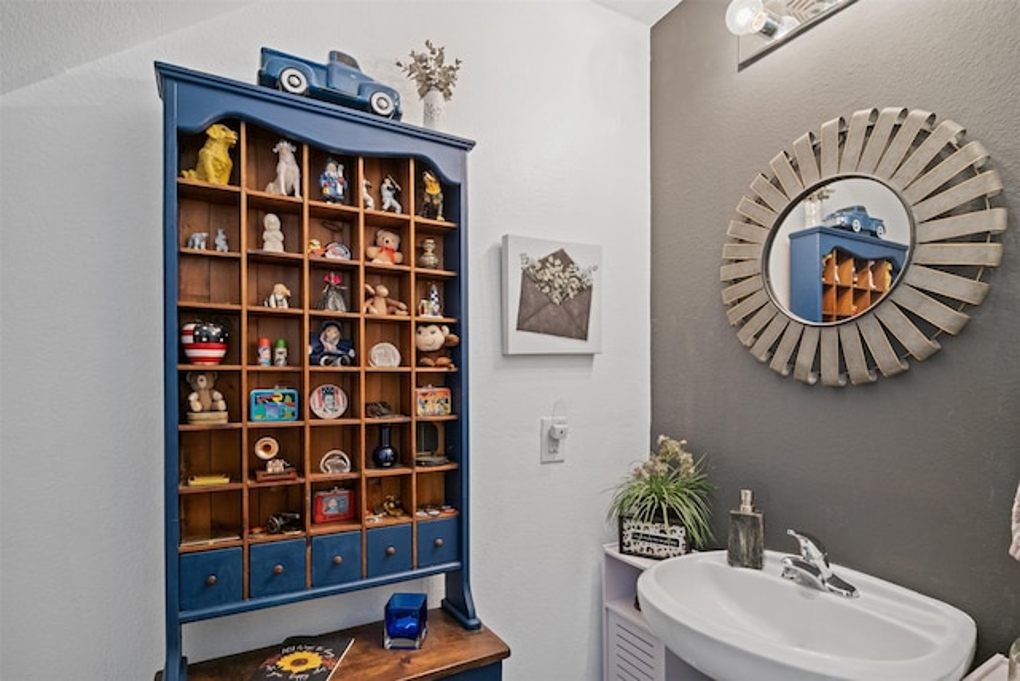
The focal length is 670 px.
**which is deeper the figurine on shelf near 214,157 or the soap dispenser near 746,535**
The soap dispenser sits farther back.

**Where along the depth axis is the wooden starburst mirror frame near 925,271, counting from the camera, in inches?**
About 51.9 in.

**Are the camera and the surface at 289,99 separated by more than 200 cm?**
No.

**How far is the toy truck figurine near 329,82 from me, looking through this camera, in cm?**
Approximately 140.7 cm.

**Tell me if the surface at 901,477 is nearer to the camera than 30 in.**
No.

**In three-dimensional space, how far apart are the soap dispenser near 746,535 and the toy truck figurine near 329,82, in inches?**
I'd say 53.5 in.

